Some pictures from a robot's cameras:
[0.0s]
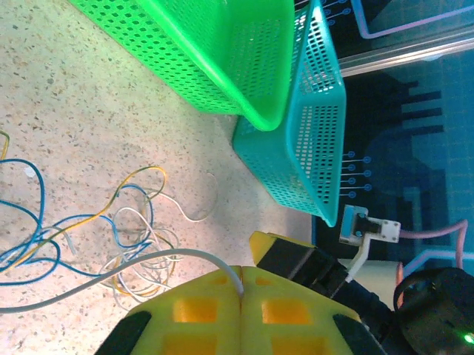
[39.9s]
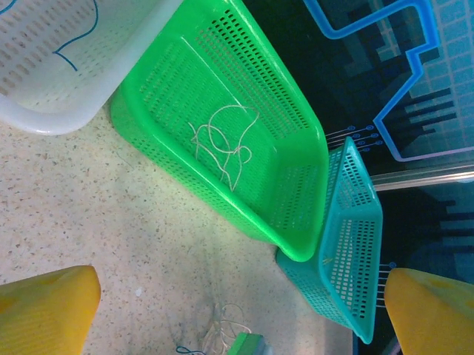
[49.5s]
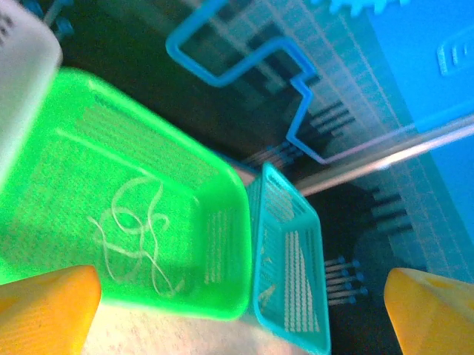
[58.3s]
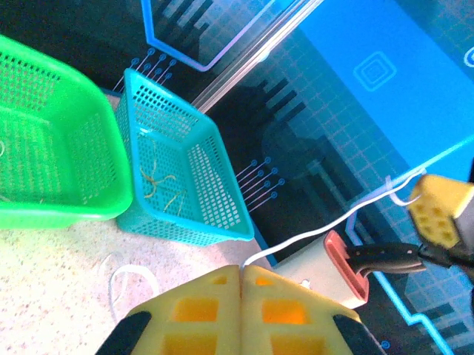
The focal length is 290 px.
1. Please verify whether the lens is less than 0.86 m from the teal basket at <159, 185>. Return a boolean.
true
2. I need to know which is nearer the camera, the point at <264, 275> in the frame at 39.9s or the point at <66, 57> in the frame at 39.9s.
point at <66, 57> in the frame at 39.9s
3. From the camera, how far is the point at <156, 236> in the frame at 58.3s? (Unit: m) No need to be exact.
0.48
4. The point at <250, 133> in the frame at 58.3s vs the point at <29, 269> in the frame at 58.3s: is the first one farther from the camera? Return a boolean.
true
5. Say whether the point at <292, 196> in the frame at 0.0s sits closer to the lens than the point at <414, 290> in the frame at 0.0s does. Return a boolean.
false
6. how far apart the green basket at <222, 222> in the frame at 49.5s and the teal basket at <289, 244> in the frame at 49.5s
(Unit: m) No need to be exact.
0.30
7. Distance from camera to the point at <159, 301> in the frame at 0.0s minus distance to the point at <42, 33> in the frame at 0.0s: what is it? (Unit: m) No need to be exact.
-0.15
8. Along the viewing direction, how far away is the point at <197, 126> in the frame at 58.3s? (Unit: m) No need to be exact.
0.72
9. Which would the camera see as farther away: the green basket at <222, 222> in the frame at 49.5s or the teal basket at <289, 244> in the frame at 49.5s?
teal basket
